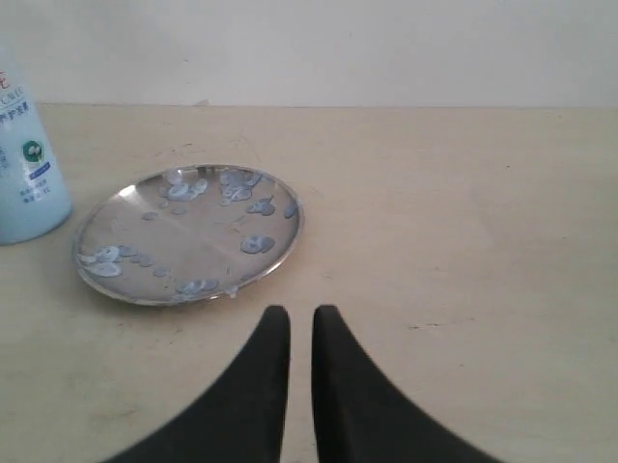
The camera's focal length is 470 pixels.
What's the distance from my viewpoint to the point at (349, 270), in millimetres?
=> 394
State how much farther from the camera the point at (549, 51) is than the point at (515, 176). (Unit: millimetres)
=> 94
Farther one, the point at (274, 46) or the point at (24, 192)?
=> point at (274, 46)
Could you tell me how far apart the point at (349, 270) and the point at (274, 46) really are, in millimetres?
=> 363
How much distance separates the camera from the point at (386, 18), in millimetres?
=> 592
